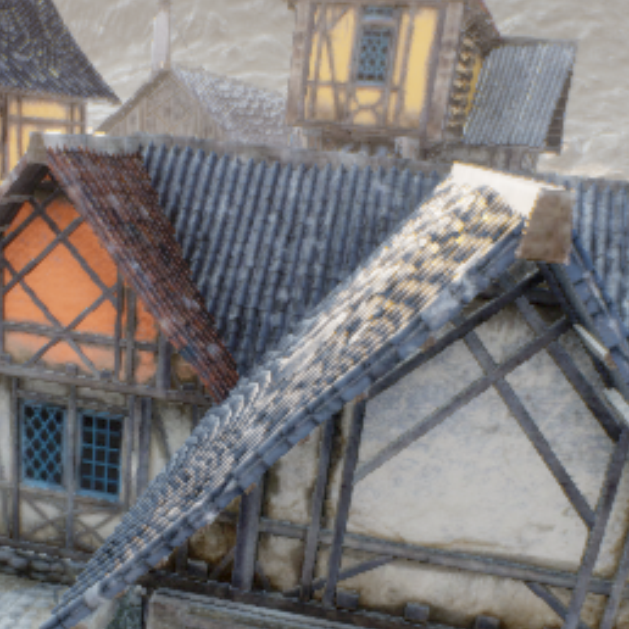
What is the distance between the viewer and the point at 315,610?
5.31m

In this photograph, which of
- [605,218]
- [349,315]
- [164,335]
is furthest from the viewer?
[605,218]

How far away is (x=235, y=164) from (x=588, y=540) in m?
7.99

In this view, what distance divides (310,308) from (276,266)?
78 centimetres

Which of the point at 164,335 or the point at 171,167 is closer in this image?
the point at 164,335

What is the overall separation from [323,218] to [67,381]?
415cm

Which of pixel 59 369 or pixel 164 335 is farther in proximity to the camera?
pixel 59 369

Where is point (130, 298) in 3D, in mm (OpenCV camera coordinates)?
(-2301, -154, 9576)

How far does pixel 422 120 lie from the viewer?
20675 millimetres

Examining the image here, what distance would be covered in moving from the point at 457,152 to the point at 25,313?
1751 centimetres

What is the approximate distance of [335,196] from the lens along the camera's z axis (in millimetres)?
11253

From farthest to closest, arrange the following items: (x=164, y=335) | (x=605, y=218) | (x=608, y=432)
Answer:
(x=605, y=218) > (x=164, y=335) > (x=608, y=432)

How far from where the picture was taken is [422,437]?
5.04 meters

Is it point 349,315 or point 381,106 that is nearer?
point 349,315

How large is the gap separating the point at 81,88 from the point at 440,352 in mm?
14291

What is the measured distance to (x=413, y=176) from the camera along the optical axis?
11441mm

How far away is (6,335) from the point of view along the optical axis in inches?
389

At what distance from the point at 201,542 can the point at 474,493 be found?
1916mm

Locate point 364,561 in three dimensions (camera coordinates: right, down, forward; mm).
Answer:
(334, 1716, 5229)

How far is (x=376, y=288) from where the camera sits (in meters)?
6.15

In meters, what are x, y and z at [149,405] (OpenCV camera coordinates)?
(-2.26, 1.27, 10.35)

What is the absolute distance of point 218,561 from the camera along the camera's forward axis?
17.6ft

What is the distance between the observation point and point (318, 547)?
5.26 m
